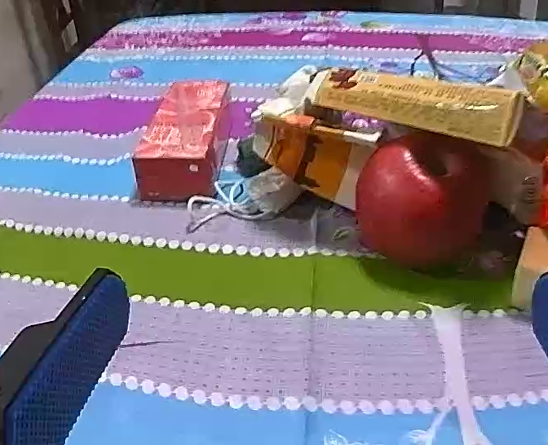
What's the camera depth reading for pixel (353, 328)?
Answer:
0.257 m
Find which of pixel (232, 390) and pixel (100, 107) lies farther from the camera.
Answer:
pixel (100, 107)
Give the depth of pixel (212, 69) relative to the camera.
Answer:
0.545 m
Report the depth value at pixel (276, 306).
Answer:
0.272 m
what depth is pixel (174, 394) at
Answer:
0.230 m
